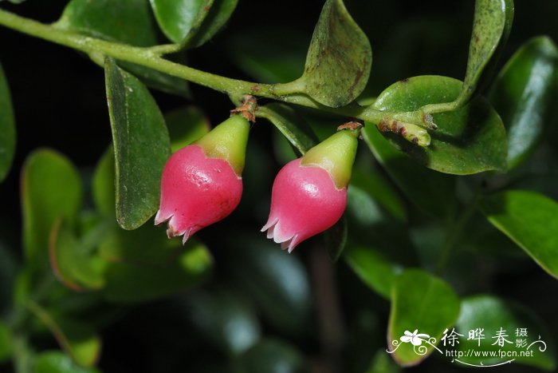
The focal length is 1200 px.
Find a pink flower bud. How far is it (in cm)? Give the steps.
Position in the image: (204, 180)
Endpoints: (167, 235), (242, 118)
Span in pixels = √((242 − 167)² + (235 − 118)²) = 139 px
True span ≈ 1.2 cm
Distance from the camera = focal length × true span / span in pixels = 1200 × 1.2 / 139 = 10.4 cm
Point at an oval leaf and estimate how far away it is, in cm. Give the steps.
Position in the image: (135, 145)
Endpoints: (127, 73), (142, 224)
Span in pixels = √((142 − 127)² + (224 − 73)²) = 152 px
True span ≈ 1.4 cm
Distance from the camera = focal length × true span / span in pixels = 1200 × 1.4 / 152 = 11.1 cm
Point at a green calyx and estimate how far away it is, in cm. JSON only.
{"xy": [228, 142], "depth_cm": 10.9}
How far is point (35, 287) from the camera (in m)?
0.158
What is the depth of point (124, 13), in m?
0.131
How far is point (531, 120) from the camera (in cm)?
13.9
